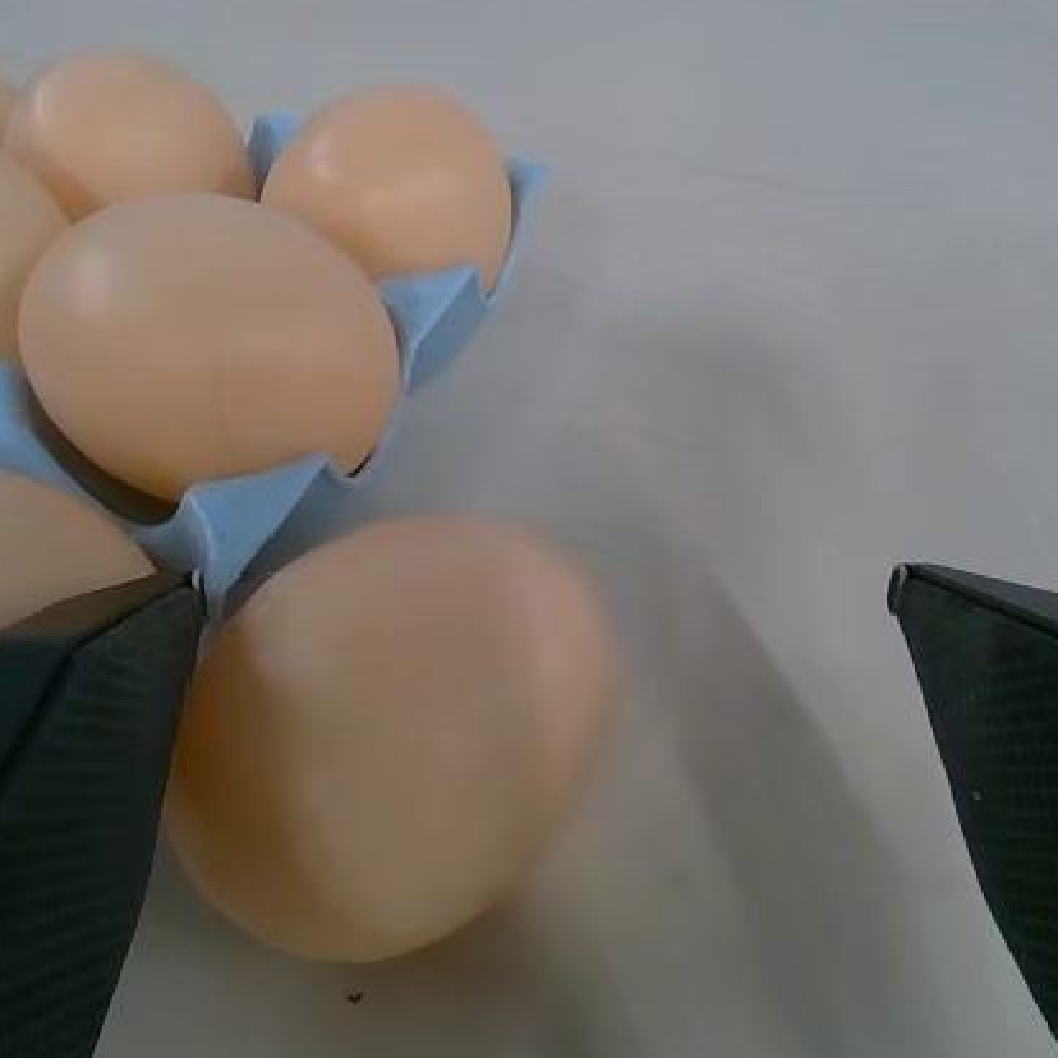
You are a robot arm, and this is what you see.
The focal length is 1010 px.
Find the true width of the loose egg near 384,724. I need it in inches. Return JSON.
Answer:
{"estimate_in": 1.5}
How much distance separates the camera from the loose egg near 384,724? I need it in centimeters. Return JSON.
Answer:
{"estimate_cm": 9.1}
